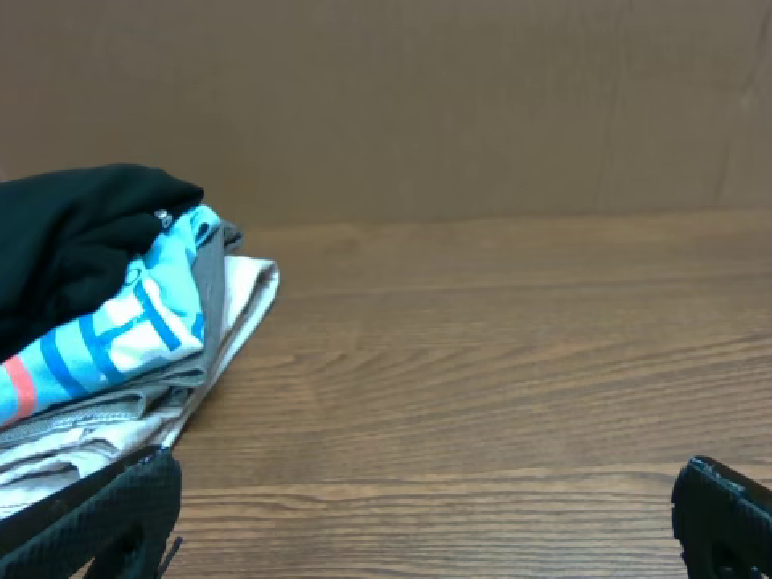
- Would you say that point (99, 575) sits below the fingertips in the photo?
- Yes
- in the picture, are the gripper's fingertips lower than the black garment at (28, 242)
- Yes
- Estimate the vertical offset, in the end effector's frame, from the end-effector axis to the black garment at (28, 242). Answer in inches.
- Down 1.2 inches
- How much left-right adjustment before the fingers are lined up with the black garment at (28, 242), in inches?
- Left 8.8 inches
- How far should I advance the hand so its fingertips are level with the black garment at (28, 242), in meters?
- ~0.198 meters
